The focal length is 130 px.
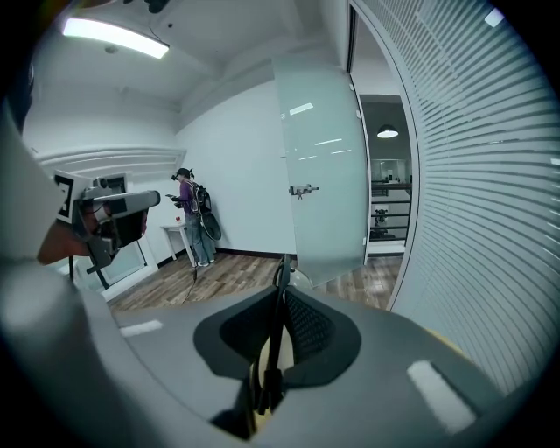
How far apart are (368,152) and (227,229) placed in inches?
90.50

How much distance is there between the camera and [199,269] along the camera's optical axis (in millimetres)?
1834

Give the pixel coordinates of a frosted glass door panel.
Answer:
(324, 167)

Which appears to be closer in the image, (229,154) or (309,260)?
(309,260)

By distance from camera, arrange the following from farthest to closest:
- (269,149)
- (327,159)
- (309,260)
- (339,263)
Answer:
(269,149), (339,263), (309,260), (327,159)

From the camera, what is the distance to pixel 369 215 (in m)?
1.35

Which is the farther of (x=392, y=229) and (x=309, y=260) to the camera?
(x=392, y=229)

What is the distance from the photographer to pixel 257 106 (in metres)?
1.44

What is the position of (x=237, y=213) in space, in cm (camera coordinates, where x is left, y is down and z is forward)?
(68.5, -12.9, 199.9)

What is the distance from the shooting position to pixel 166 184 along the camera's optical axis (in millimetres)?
2100

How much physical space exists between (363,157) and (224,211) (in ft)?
6.83

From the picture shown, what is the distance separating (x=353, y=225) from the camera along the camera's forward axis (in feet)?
4.27

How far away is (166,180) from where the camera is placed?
6.869 ft

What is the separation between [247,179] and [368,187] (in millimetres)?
1549

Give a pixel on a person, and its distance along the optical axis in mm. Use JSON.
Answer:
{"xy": [189, 214], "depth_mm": 1749}

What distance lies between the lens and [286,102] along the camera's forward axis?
835 mm

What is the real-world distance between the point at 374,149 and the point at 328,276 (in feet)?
6.92

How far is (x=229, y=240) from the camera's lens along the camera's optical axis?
221.4cm

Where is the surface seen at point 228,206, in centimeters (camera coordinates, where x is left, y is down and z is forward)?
(84.3, -23.1, 202.5)
